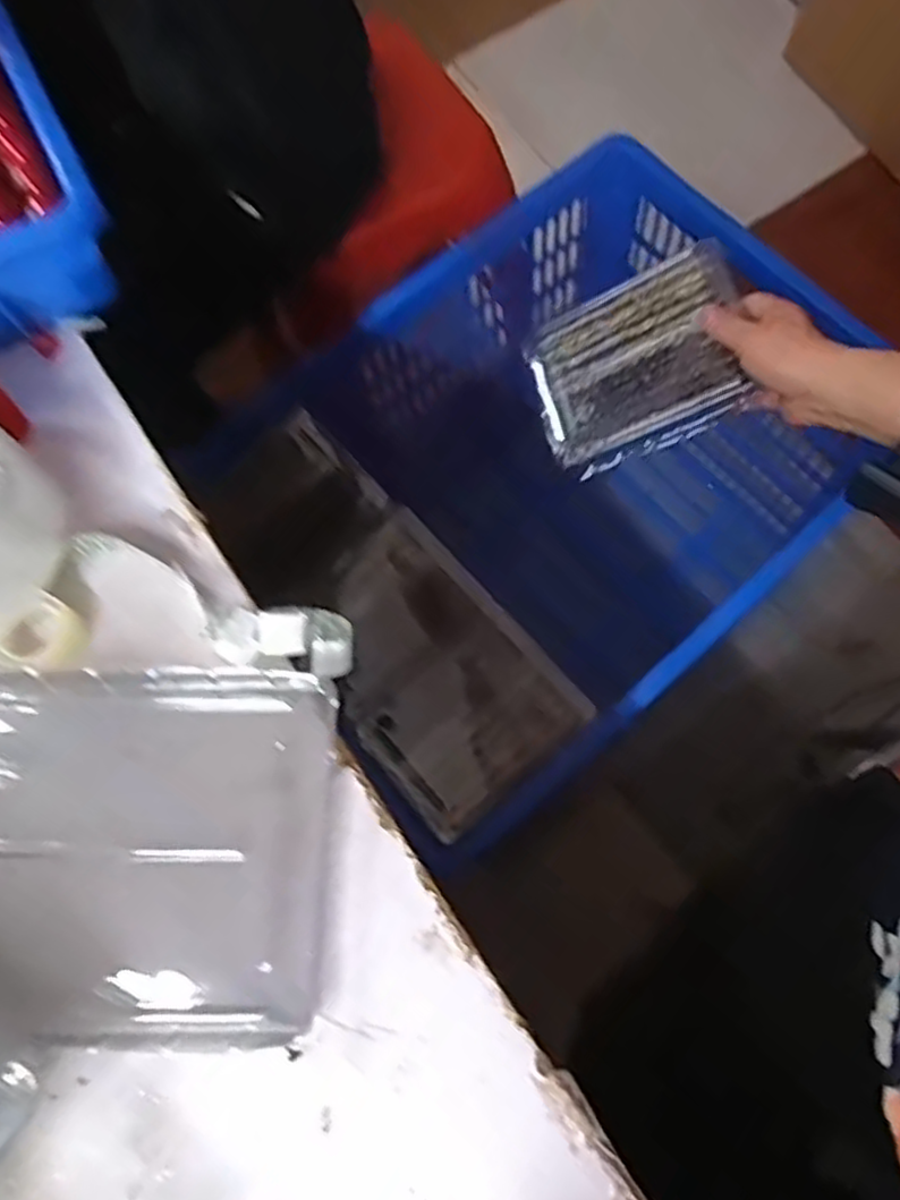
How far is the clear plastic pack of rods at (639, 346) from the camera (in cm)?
63.6
